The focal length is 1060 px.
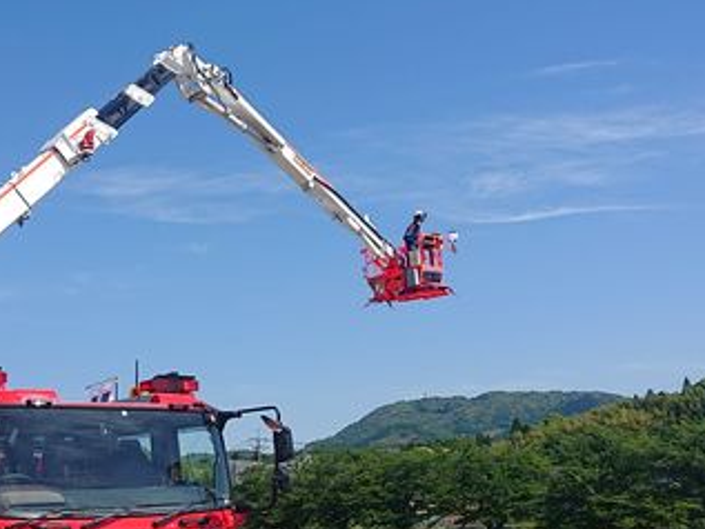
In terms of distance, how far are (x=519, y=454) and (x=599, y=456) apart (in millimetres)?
4799

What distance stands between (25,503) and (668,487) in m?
33.8

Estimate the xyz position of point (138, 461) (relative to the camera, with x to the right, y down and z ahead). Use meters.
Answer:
(-1.71, 1.58, 8.32)

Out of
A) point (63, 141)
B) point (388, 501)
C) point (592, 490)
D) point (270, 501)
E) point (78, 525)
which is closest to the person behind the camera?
point (78, 525)

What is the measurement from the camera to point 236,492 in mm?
8960

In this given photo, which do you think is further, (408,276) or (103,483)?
(408,276)

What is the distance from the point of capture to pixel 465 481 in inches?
1748

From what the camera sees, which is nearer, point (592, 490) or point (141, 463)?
point (141, 463)

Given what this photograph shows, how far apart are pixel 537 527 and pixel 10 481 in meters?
36.3

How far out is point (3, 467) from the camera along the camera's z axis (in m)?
7.62

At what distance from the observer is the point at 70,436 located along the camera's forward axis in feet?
26.3

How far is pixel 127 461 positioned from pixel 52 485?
2.29ft

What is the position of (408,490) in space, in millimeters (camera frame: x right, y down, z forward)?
(2389, 9892, 46315)

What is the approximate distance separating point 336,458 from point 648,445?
16.4 metres

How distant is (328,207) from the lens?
18.6m

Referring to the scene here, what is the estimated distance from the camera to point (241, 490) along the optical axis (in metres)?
9.12

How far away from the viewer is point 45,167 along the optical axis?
15950mm

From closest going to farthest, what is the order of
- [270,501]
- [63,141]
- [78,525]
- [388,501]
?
[78,525] < [270,501] < [63,141] < [388,501]

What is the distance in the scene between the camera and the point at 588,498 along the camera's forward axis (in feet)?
128

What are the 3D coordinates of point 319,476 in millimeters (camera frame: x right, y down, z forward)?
(-1586, 9908, 49010)

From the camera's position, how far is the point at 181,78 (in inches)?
702

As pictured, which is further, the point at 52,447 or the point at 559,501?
the point at 559,501

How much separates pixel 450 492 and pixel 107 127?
31.1m
